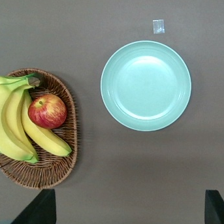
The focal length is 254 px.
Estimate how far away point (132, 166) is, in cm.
59.4
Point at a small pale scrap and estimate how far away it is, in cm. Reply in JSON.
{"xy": [159, 26], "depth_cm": 55.9}
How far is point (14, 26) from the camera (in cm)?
58.3
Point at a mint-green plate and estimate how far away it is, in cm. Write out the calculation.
Pixel: (145, 85)
Endpoints: (100, 86), (191, 86)
Size in pixels = 191 - 100 = 91 px
Actual size ≈ 19.8 cm
Depth = focal length × actual size / size in pixels = 254 × 19.8 / 91 = 55.3 cm
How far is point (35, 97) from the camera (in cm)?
58.0
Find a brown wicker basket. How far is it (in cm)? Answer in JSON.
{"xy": [40, 175], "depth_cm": 59.8}
